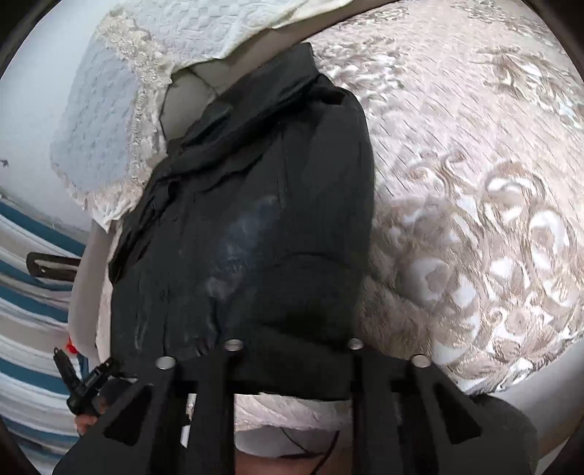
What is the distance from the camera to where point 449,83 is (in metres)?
0.122

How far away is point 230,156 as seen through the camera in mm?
254

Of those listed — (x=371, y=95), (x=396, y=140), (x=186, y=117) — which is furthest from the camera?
(x=186, y=117)

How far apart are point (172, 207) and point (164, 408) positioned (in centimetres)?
36.2

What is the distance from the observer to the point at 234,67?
397 mm

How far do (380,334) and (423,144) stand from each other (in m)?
0.130

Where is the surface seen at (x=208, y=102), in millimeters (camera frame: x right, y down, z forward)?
(-221, -385, 492)

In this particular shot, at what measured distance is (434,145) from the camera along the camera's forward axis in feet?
0.397

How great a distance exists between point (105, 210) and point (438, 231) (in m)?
0.971

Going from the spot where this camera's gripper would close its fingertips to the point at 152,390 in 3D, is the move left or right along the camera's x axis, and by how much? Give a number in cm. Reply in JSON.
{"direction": "left", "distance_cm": 4.6}

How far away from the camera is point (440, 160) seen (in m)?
0.114

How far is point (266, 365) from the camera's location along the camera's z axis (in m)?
0.075

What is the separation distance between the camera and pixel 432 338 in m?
0.090

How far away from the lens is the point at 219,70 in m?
0.404

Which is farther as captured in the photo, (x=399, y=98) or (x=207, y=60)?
(x=207, y=60)

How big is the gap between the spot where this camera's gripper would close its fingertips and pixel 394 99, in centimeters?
19.3

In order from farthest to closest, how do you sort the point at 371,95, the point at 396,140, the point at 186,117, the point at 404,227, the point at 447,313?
the point at 186,117
the point at 371,95
the point at 396,140
the point at 404,227
the point at 447,313

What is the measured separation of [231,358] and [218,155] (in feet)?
0.852

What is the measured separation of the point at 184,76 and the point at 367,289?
2.053 feet

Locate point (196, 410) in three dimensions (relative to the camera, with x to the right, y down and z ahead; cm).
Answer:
(-2.7, 4.7, 4.7)

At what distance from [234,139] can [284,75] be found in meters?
0.111

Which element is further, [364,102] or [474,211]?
[364,102]

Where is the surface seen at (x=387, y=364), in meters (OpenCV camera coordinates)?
(0.035, 0.043, 0.068)

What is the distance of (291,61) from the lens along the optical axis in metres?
0.233

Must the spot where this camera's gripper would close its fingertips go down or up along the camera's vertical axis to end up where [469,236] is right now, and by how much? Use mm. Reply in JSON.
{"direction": "up", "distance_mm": 41}

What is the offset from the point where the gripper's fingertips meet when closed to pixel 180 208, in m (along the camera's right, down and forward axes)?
(-0.172, -0.093, 0.189)

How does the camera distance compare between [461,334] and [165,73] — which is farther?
[165,73]
